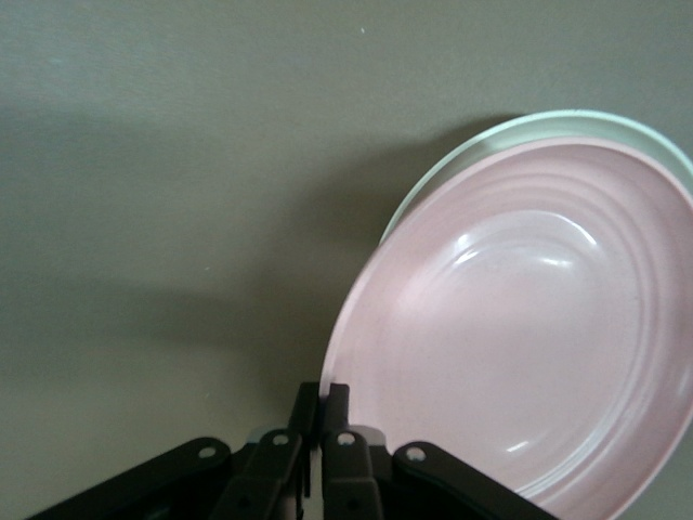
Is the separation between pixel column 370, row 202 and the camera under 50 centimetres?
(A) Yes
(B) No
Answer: A
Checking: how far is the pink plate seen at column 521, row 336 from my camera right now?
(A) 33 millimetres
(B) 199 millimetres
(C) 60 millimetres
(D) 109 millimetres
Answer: B
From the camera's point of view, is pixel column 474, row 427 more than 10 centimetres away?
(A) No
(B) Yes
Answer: B
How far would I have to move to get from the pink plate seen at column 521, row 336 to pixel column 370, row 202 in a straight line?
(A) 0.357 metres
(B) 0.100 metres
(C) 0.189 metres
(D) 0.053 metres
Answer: B
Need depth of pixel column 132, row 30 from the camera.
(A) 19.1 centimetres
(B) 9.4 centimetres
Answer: A
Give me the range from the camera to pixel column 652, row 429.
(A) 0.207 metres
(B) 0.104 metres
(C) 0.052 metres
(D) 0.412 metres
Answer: A
